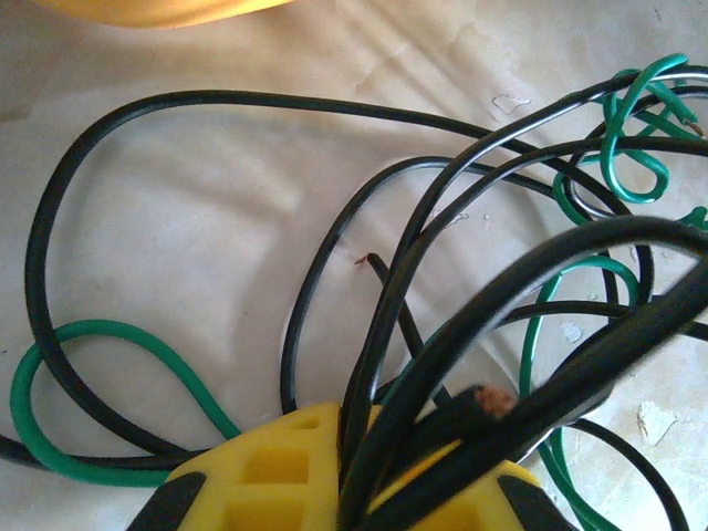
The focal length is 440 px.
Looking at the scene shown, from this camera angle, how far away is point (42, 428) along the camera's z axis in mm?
81

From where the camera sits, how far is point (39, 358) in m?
0.082

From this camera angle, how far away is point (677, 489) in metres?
0.137

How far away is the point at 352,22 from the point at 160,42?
0.182ft

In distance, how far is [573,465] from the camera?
124 mm

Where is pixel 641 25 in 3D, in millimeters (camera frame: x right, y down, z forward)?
(127, -105, 186)

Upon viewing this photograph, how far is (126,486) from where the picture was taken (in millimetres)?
82

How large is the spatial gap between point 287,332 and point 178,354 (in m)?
0.024

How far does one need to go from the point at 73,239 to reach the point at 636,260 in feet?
0.557

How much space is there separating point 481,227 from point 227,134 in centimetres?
7.6

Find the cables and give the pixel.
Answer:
[603,230]

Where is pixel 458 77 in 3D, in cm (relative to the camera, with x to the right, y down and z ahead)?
(3.6, -6.2, 14.0)

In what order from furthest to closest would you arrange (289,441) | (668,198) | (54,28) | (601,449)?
(668,198), (601,449), (54,28), (289,441)

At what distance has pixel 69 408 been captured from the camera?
0.273ft

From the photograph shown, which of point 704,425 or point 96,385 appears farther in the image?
point 704,425

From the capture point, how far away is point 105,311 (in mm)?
89

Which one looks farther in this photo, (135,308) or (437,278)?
(437,278)

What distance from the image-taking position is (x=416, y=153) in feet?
0.417
